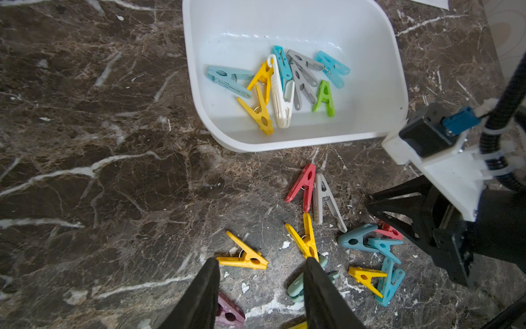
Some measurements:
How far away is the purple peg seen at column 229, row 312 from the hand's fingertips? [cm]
12.8 centimeters from the fingertips.
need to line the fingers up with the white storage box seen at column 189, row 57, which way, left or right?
Going by the photo, left.
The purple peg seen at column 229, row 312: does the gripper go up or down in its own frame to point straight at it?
Shift down.
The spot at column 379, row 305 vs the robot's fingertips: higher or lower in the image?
The spot at column 379, row 305 is lower in the image.
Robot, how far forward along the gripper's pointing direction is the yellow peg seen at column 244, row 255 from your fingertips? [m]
About 0.072 meters, forward only.
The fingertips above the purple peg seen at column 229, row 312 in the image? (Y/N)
Y.
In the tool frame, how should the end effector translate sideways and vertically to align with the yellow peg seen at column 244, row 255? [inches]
It's 0.7 inches to the left and 3.2 inches down in the gripper's frame.
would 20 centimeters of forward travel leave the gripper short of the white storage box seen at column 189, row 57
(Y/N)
N.
